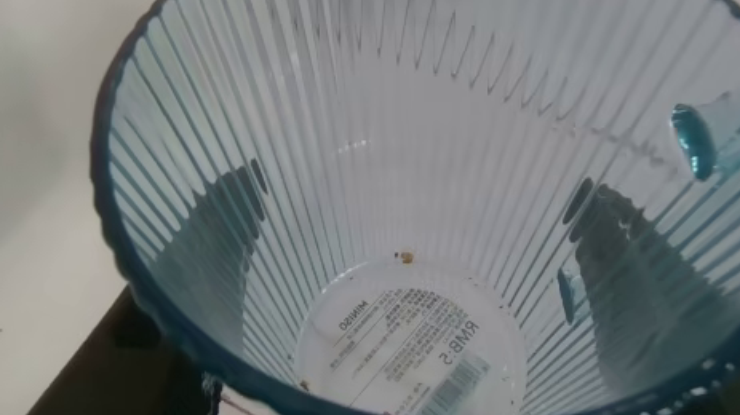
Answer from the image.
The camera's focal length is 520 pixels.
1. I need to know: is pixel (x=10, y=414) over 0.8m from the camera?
no
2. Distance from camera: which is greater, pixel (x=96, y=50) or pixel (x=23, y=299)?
pixel (x=23, y=299)
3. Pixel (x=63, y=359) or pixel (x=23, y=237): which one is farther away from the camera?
pixel (x=63, y=359)
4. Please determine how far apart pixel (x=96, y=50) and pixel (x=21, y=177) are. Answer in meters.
roughly 0.073m
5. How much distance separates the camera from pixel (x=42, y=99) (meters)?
roughly 0.237m
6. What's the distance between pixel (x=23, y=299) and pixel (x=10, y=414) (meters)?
roughly 0.118m
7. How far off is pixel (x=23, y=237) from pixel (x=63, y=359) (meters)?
roughly 0.165m
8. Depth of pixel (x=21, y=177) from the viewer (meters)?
roughly 0.251m
